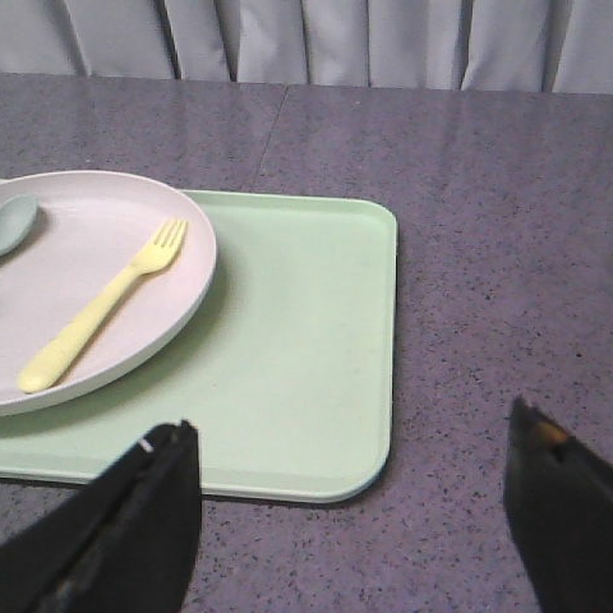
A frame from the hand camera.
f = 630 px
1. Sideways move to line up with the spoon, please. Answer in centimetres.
left by 24 centimetres
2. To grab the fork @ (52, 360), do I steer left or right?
left
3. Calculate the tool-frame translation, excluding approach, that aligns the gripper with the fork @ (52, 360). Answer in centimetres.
left by 17 centimetres, down by 9 centimetres
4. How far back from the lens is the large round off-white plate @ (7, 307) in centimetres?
around 41 centimetres
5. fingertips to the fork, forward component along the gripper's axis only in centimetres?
around 22 centimetres
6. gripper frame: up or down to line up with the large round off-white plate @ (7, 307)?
down
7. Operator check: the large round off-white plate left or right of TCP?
left
